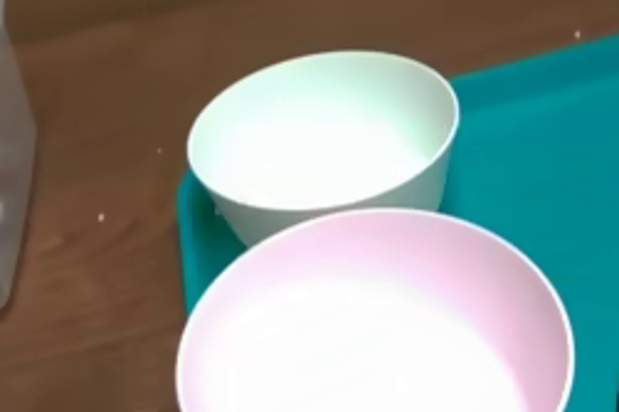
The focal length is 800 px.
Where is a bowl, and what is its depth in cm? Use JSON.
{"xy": [376, 354], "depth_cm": 28.1}
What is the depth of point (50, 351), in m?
0.337
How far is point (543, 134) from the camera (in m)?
0.389
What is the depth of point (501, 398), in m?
0.254
